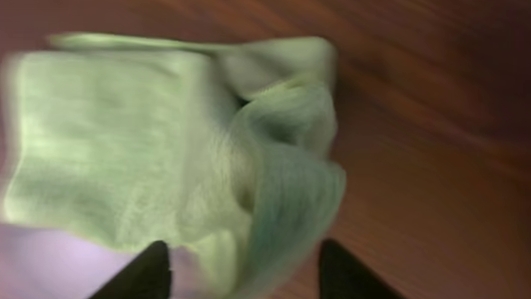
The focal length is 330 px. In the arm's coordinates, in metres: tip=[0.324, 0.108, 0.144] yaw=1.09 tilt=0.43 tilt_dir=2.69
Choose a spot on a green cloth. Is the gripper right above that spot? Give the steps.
Green cloth: pixel (172, 132)
Going straight down, the gripper lands at: (242, 198)
Error right in the picture: about -0.052 m
Error up in the picture: about 0.045 m
Picture right, in the arm's axes = (cos(yaw), sin(yaw)) = (cos(1.09), sin(1.09)) = (0.462, 0.887)
Picture up, in the arm's axes = (-sin(yaw), cos(yaw)) = (-0.887, 0.462)
Move = error right * picture right + error up * picture up = -0.052 * (0.462, 0.887) + 0.045 * (-0.887, 0.462) = (-0.064, -0.025) m
New position = tip + move = (0.324, 0.108) + (-0.064, -0.025) = (0.260, 0.083) m
Length of the move = sqrt((-0.064)^2 + (-0.025)^2) = 0.069 m
Lined up (within 0.02 m)? 0.069 >= 0.02, so no
